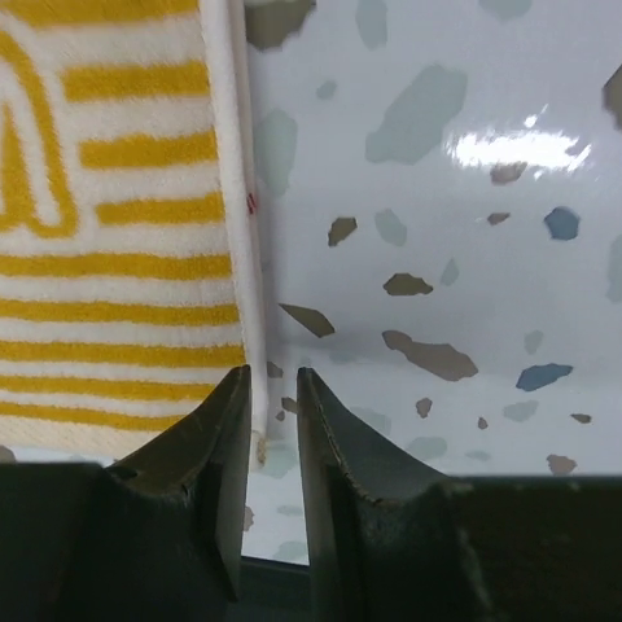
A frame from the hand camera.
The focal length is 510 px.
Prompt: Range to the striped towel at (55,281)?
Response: About 15.8 centimeters from the camera.

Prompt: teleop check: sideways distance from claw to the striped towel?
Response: 6.8 centimeters left, more or less.

